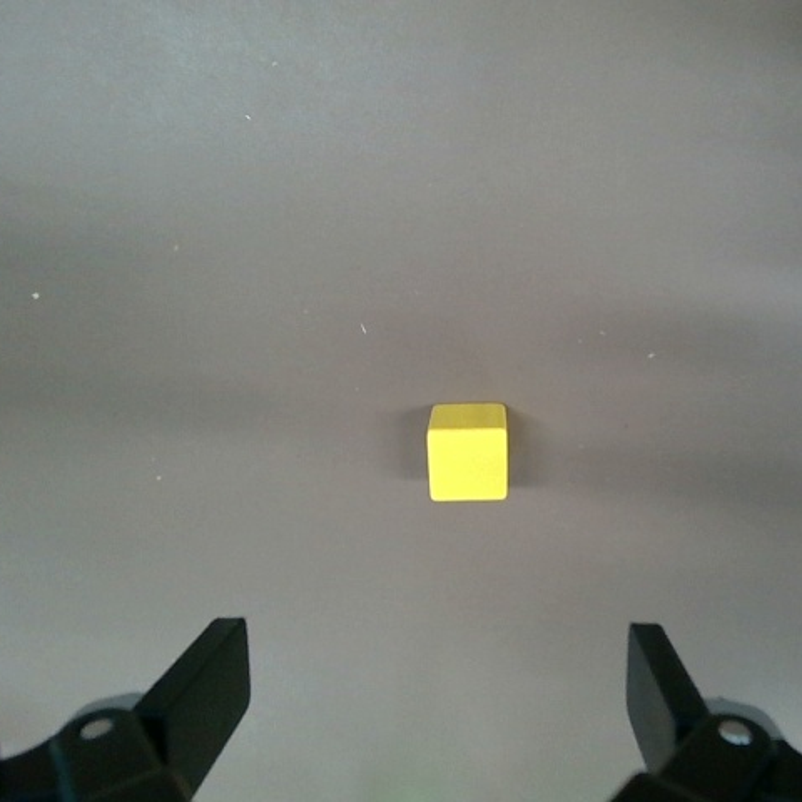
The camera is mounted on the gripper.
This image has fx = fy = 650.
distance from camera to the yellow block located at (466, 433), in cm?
39.8 centimetres.
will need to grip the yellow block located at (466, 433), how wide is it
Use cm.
4.9 centimetres.
